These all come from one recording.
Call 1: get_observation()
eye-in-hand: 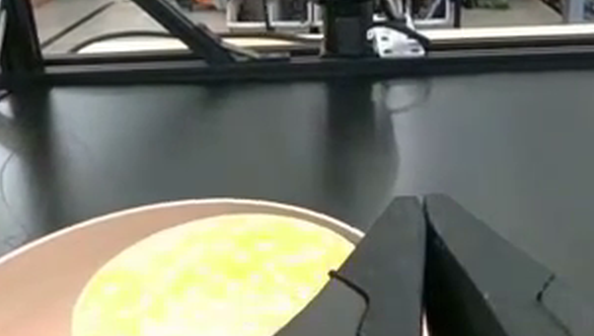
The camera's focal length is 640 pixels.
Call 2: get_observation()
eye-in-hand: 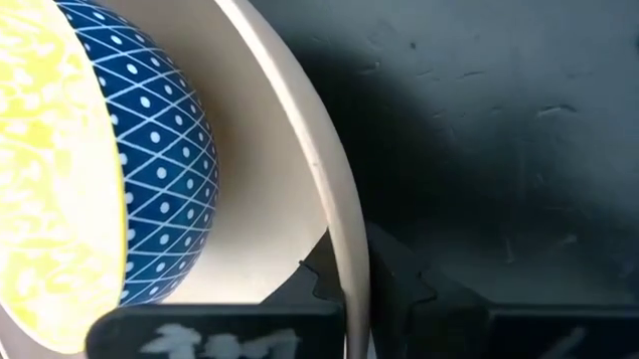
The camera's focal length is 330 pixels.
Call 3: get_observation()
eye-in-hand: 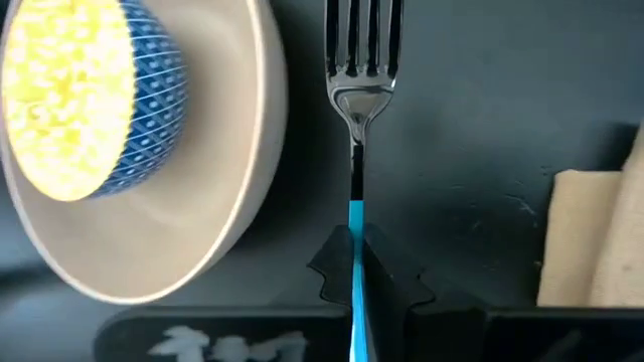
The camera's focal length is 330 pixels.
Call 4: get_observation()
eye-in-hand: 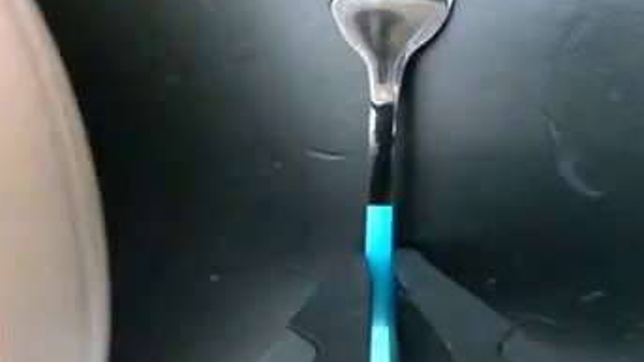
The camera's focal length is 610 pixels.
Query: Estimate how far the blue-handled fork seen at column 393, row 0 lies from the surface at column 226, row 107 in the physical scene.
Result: 39 mm
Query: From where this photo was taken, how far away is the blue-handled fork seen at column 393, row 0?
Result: 98 mm
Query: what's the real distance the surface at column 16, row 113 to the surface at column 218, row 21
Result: 46 mm
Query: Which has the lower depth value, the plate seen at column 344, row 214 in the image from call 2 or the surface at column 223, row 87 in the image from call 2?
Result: the plate seen at column 344, row 214 in the image from call 2
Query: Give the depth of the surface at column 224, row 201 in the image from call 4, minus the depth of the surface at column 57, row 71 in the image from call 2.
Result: 42 mm
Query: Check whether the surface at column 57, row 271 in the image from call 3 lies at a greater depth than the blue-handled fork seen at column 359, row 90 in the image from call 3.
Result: yes
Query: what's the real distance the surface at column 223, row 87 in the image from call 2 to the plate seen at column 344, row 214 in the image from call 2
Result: 75 mm
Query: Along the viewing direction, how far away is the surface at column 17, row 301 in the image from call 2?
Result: 107 mm
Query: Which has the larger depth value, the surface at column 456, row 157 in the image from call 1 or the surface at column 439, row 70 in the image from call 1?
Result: the surface at column 439, row 70 in the image from call 1
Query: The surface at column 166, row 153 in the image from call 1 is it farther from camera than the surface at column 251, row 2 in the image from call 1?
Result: no
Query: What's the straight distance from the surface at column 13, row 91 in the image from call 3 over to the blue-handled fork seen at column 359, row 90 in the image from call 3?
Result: 200 mm
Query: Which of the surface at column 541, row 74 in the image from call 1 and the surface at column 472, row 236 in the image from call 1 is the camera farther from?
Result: the surface at column 541, row 74 in the image from call 1
